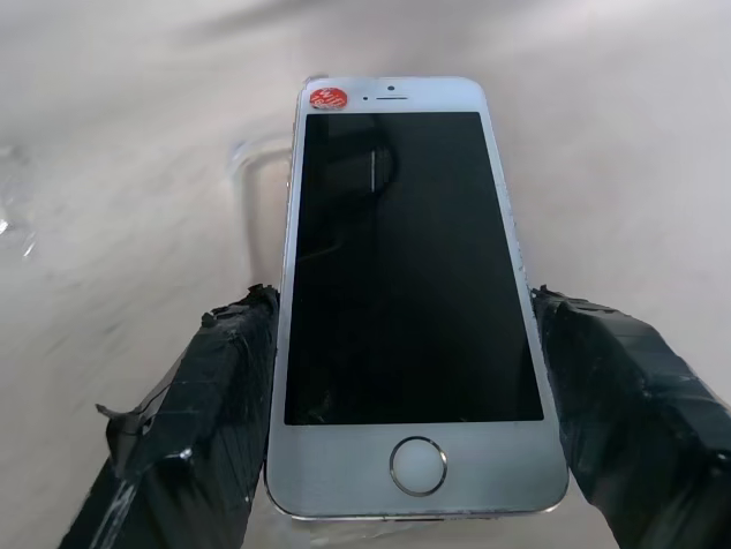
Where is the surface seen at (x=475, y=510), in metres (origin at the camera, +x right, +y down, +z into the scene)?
(0.020, 0.043, 0.082)

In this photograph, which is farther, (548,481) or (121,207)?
(121,207)

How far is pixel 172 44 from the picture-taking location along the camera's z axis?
18.1 cm

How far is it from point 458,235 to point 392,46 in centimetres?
10.7

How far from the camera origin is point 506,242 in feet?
0.354

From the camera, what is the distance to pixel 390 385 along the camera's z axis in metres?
0.090

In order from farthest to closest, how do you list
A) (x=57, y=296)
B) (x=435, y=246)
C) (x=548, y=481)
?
(x=57, y=296), (x=435, y=246), (x=548, y=481)

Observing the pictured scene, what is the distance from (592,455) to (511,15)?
7.12 inches

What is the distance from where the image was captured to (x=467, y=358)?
0.092 metres

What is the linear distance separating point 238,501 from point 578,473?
56mm

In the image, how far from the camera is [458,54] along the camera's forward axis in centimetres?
17.8

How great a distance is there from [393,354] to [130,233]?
0.339ft

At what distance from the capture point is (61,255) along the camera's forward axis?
14.4 cm

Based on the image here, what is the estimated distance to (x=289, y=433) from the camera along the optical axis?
3.34 inches

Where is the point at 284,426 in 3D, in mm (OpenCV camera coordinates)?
(-15, 29, 85)

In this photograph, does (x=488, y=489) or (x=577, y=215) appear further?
(x=577, y=215)

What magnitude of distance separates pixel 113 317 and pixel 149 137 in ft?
0.226

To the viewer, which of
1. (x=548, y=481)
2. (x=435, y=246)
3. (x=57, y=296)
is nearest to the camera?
(x=548, y=481)

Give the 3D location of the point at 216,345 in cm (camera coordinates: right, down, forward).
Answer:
(-2.4, 1.1, 7.2)

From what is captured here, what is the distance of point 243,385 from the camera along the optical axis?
0.236 feet

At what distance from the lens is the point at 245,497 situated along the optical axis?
0.237 ft

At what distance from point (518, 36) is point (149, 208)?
6.21 inches
